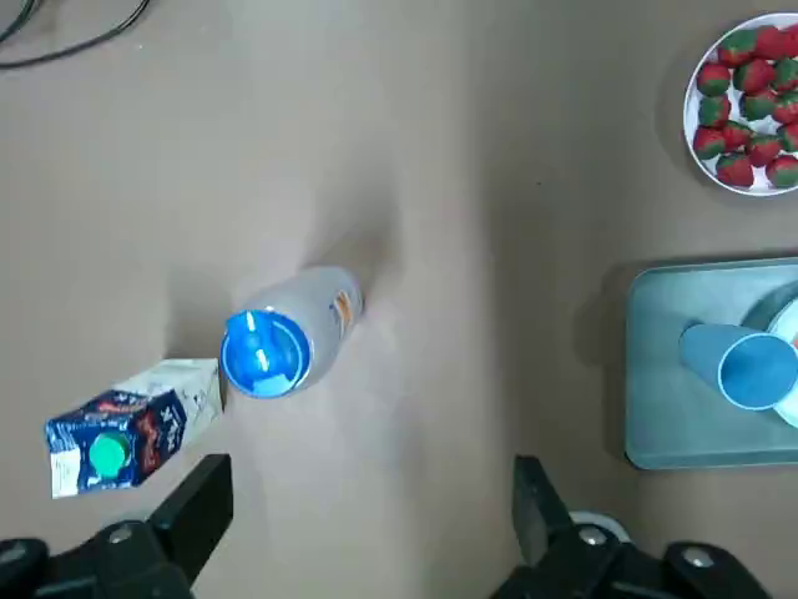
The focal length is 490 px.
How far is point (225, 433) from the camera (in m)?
0.620
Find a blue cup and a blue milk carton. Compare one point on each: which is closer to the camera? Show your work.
Blue cup: pixel (749, 365), depth ≈ 52.4 cm
Blue milk carton: pixel (112, 442), depth ≈ 43.6 cm
Compare the depths: 43.6 < 52.4
Closer: blue milk carton
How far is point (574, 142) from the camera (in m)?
0.545
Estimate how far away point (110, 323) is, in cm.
59.9
